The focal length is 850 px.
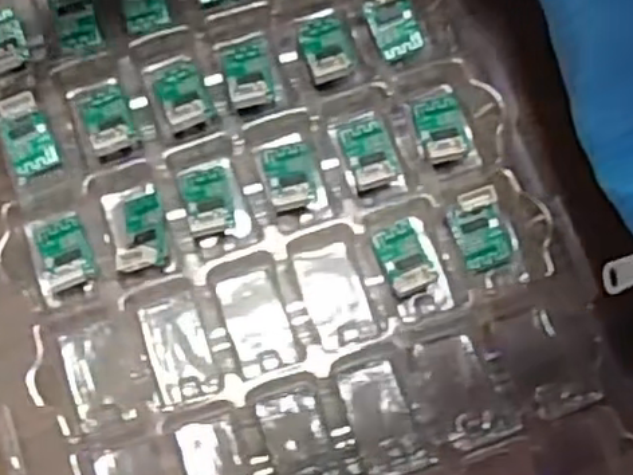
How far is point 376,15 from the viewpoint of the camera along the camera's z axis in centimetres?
33.6

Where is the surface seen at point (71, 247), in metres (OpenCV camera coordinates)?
(-0.090, 0.004, 0.305)

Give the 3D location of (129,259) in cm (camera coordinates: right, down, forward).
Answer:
(-6.7, 0.8, 29.9)

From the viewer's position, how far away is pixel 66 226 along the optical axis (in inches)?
12.12

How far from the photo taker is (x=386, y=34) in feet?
1.100

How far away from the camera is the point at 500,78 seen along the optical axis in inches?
13.36

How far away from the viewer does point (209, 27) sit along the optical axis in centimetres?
32.6

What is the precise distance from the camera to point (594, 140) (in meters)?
0.289

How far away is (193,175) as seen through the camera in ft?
1.043

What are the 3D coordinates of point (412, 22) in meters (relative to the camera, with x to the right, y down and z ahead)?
(0.036, -0.082, 0.337)

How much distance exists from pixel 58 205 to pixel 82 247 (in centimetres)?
2.0

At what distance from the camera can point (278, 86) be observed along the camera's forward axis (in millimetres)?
324

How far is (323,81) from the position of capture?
32.6 centimetres
